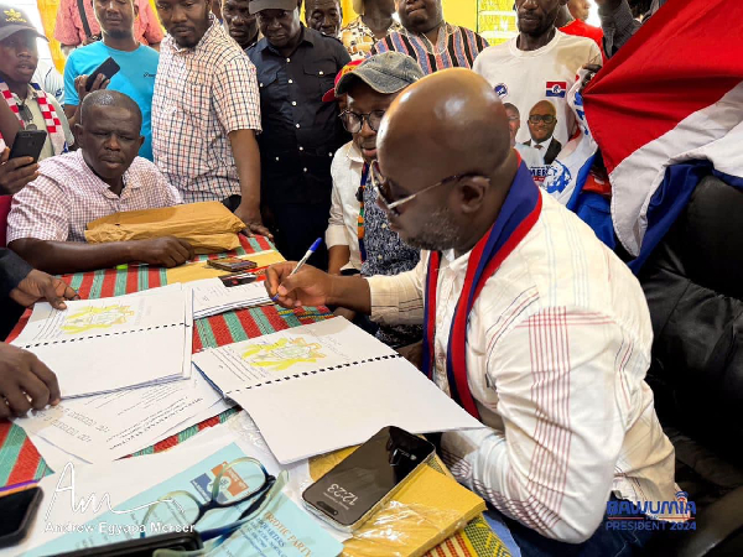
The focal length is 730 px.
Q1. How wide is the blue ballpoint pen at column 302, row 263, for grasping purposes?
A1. The span of the blue ballpoint pen at column 302, row 263 from edge to edge is 0.4 inches.

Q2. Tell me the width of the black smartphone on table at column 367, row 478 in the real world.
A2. The black smartphone on table at column 367, row 478 is roughly 2.4 inches across.

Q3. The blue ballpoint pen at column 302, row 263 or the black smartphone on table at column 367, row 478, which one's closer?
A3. In this photo, of the black smartphone on table at column 367, row 478 and the blue ballpoint pen at column 302, row 263, the one closer to the camera is the black smartphone on table.

